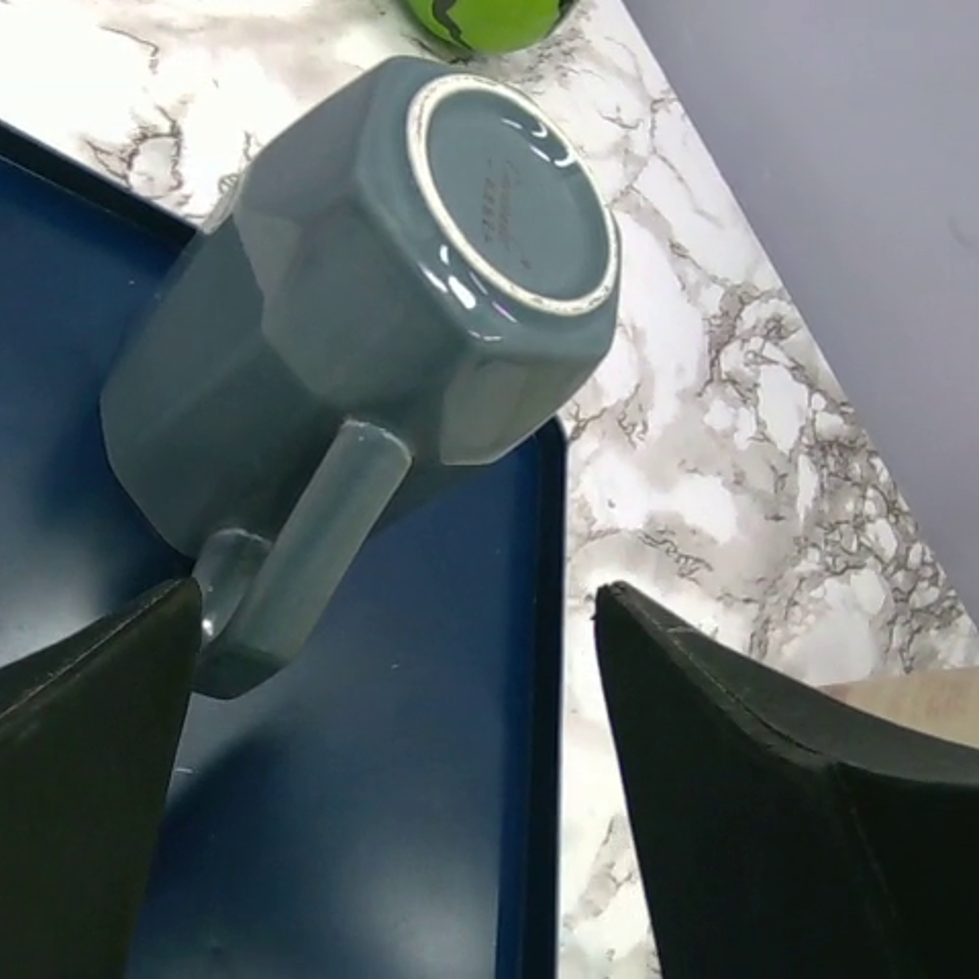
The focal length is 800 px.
At which pixel can you see a grey mug, and how far away, in cm? (x=364, y=288), 12.1 centimeters
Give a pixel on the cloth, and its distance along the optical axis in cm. I don't see any cloth in this image.
